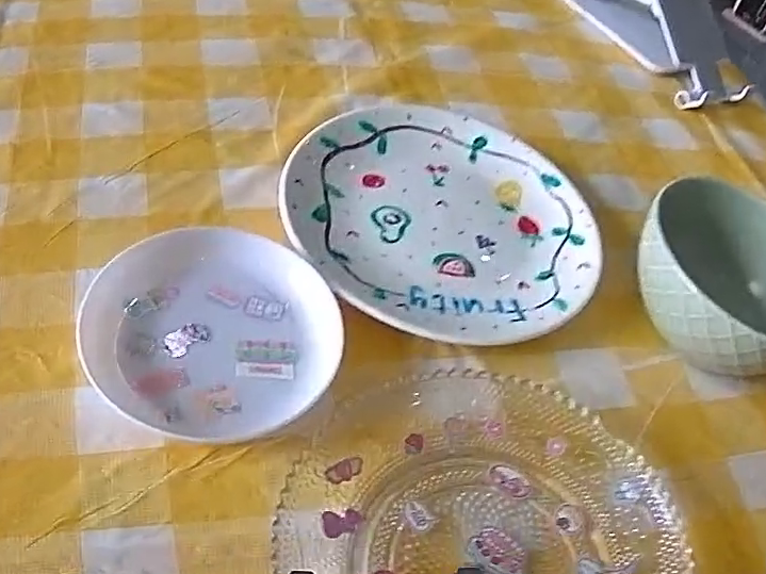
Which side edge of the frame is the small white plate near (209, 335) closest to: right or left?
Left.
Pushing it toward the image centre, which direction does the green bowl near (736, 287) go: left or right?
Left.
